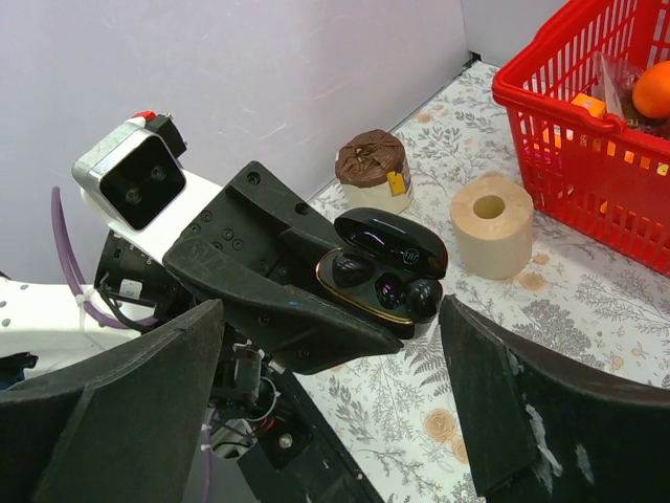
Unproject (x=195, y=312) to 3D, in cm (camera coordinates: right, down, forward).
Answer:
(-4.4, 1.8, 12.8)

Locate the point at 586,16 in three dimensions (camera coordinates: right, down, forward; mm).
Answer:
(314, -299, 508)

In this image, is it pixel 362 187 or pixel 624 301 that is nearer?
pixel 624 301

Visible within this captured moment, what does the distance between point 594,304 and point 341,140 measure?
0.549 meters

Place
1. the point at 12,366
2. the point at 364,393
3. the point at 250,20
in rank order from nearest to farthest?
1. the point at 12,366
2. the point at 364,393
3. the point at 250,20

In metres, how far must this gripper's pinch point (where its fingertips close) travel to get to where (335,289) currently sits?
0.029

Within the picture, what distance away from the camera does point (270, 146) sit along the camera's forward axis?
0.767 m

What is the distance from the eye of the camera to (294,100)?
29.21 inches

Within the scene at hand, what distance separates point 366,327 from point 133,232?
0.457 feet

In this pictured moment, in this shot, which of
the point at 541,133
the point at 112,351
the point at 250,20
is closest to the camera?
the point at 112,351

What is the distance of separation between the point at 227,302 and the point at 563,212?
54.1 centimetres

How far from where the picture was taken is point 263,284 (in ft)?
0.660

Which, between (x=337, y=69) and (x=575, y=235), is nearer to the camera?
(x=575, y=235)

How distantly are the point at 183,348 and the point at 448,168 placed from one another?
0.711m

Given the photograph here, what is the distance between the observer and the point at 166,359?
0.326 feet

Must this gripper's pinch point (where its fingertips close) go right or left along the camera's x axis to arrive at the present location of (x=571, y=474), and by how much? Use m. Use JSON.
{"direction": "right", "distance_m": 0.040}

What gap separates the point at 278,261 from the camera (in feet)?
0.782

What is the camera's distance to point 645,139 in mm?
378

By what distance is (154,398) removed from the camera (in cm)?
9.3

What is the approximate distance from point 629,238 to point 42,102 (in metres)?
0.779

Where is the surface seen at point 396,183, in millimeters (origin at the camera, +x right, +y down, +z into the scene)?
(99, -117, 670)

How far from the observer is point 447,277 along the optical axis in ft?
2.081

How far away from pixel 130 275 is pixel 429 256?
0.208 m

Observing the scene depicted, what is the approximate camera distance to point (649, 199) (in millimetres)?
435

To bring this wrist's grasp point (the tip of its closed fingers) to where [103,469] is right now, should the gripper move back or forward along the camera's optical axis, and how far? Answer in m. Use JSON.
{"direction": "back", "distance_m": 0.076}

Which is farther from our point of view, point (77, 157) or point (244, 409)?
point (77, 157)

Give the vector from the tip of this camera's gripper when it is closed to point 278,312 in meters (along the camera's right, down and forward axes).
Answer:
(-0.026, 0.009, 0.053)
